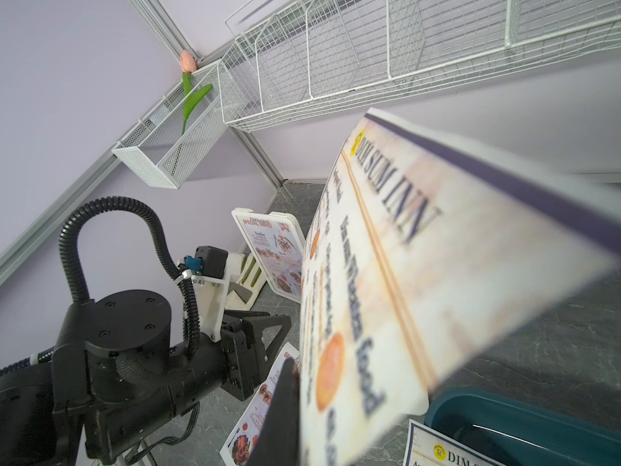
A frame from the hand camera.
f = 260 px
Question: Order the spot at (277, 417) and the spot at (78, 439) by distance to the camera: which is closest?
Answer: spot at (277, 417)

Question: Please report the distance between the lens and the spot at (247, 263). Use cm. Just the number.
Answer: 70.9

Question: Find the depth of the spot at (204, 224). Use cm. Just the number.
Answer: 71.6

